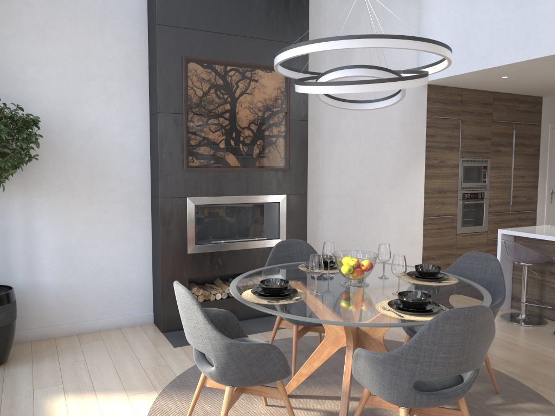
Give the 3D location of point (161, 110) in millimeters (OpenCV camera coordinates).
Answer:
(-997, -839, 4123)

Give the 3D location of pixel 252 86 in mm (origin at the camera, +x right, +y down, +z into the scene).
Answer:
(-230, -1134, 4478)

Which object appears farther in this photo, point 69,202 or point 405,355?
point 69,202

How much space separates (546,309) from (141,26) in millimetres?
4673

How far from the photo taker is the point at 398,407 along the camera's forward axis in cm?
243

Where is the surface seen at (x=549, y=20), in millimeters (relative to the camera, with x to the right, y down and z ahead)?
(2471, -1702, 4370)

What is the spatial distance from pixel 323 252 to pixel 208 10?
250 cm

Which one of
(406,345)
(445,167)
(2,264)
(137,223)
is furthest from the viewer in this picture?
(445,167)

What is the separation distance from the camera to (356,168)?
5517 millimetres

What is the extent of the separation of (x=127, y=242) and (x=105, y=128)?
104 cm

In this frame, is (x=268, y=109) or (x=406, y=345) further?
(x=268, y=109)

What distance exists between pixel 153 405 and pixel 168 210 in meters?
1.74

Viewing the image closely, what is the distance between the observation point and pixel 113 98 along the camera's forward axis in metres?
4.24

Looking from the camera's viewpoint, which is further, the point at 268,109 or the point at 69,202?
the point at 268,109

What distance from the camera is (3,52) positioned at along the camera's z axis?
383 centimetres

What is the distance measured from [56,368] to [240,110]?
260 cm

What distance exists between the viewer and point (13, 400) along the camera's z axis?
9.96 feet

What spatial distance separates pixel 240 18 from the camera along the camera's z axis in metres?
4.39

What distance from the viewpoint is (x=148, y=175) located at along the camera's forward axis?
4.43m

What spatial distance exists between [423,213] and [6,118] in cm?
464

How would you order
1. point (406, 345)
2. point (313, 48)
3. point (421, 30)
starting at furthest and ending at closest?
1. point (421, 30)
2. point (313, 48)
3. point (406, 345)

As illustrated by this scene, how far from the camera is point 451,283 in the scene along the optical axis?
293 centimetres

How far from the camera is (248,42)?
4.44m
